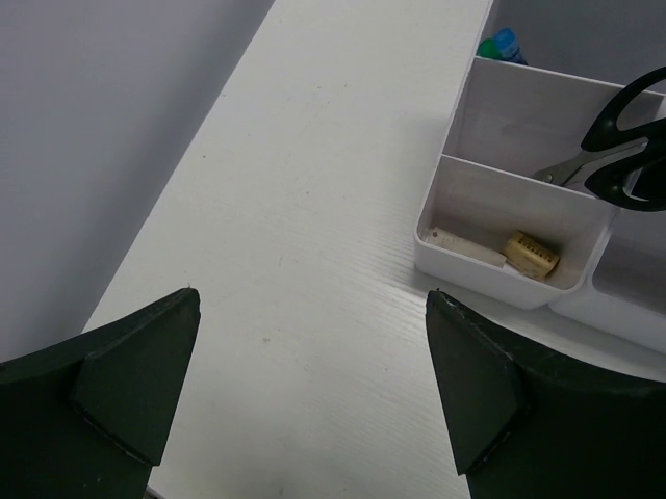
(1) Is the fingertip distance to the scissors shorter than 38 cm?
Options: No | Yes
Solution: Yes
